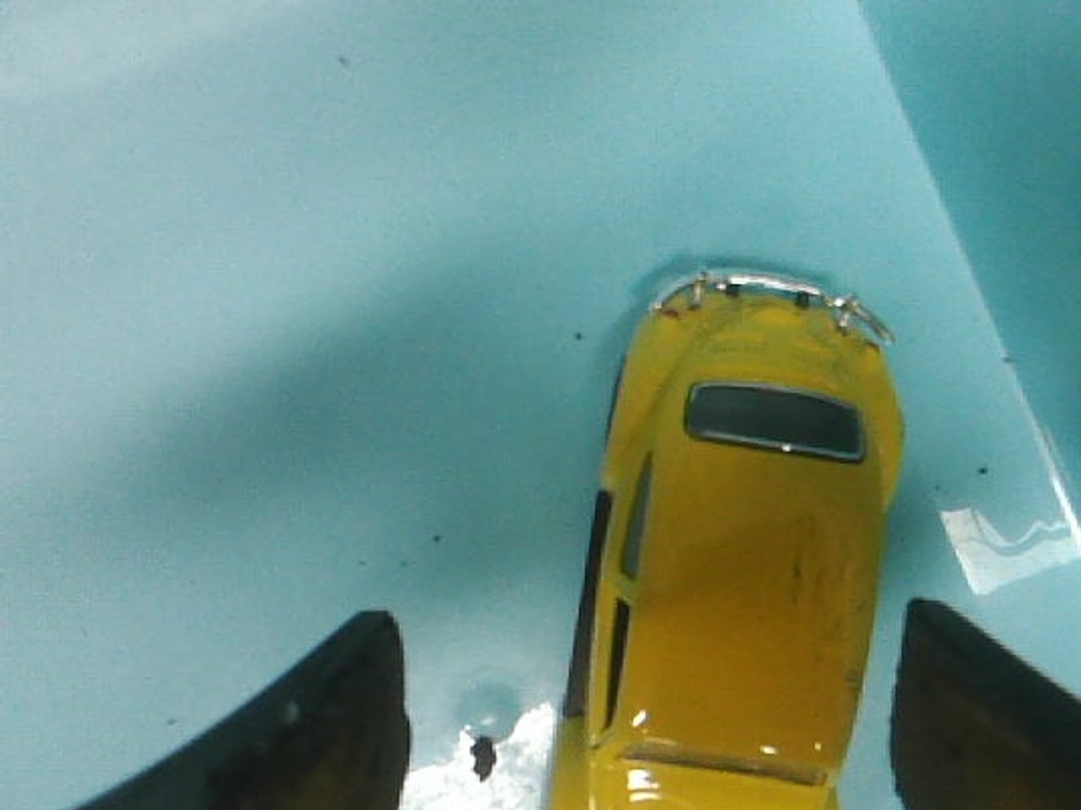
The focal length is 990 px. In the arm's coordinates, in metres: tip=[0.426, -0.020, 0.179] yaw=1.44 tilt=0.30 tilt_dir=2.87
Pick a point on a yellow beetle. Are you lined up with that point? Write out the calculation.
Yellow beetle: pixel (751, 472)
Spot straight below the gripper: (635, 683)
Gap right in the image ≈ 0.015 m
Gap up in the image ≈ 0.028 m
Image right, in the arm's axes = (cos(yaw), sin(yaw)) = (cos(1.44), sin(1.44)) = (0.130, 0.991)
Image up, in the arm's axes = (-sin(yaw), cos(yaw)) = (-0.991, 0.130)
Move = gap right × image right + gap up × image up = 0.015 × (0.130, 0.991) + 0.028 × (-0.991, 0.130) = (-0.026, 0.019) m
New position = tip + move = (0.426, -0.020) + (-0.026, 0.019) = (0.400, -0.001) m
Length of the move = √((-0.026)² + 0.019²) = 0.032 m
Lined up (within 0.02 m)? 0.032 ≥ 0.02, so no
